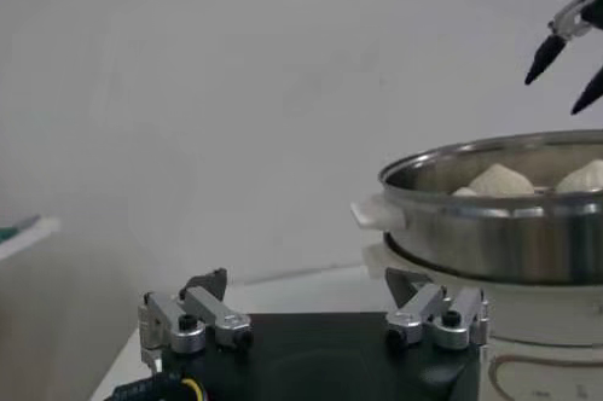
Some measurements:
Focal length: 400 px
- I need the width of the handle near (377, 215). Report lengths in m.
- Around 0.054 m, I'd say.
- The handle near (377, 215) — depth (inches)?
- It's 15.7 in away.
